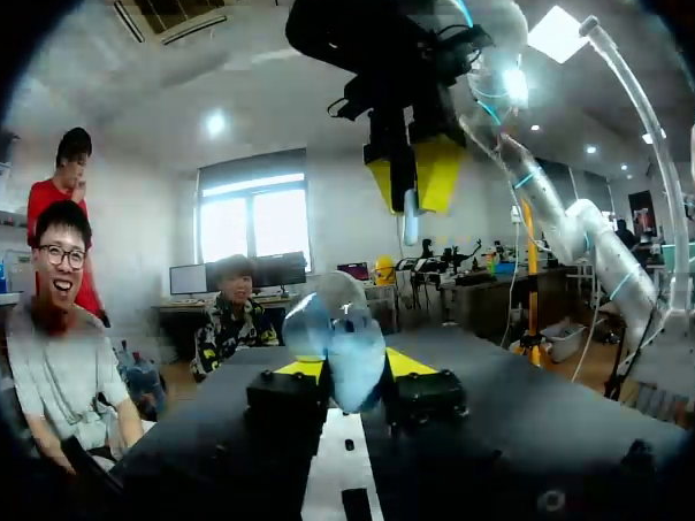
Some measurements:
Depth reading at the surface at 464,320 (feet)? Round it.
5
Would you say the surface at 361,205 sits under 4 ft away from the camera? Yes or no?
no
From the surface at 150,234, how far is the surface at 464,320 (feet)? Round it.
10
